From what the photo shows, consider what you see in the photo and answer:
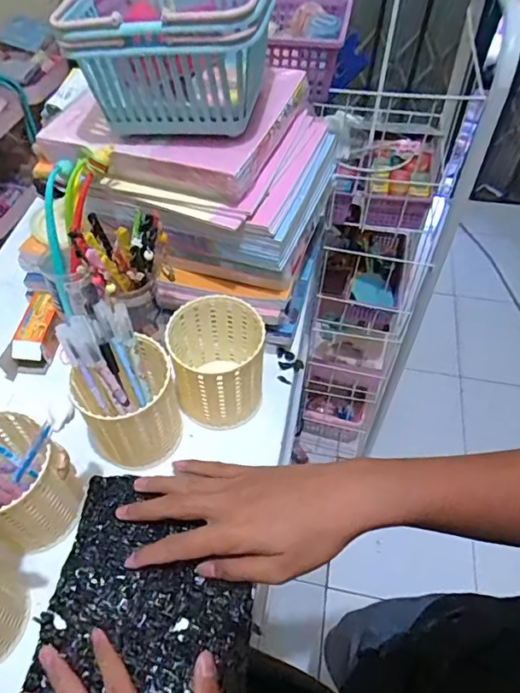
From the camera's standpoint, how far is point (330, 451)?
5.480 ft

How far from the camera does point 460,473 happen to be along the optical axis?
1.317 feet

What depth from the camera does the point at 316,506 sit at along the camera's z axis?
373 mm

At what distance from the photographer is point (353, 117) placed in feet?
3.66

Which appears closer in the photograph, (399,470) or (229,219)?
(399,470)

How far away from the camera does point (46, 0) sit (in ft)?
5.48

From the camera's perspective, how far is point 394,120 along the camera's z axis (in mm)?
1131

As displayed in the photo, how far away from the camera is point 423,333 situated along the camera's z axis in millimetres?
1921

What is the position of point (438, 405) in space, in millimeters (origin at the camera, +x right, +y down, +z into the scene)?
(667, 228, 1974)

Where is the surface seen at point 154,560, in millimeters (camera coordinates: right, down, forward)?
(-83, 168, 387)

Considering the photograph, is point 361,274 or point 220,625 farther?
point 361,274

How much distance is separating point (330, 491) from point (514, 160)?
2431mm

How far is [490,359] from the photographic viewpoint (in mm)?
1911

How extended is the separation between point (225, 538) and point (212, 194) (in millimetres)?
284

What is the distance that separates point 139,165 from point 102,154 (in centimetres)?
4.7

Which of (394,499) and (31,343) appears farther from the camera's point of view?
(31,343)

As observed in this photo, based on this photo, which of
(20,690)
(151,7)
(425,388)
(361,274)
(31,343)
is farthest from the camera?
(425,388)

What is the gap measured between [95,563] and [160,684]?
104mm

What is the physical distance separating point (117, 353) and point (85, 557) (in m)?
0.17

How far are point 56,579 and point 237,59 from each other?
0.42 m

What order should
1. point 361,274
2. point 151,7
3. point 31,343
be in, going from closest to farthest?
1. point 151,7
2. point 31,343
3. point 361,274

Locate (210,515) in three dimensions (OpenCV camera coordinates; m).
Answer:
(-0.040, 0.134, 0.393)

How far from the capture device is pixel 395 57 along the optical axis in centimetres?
218.4
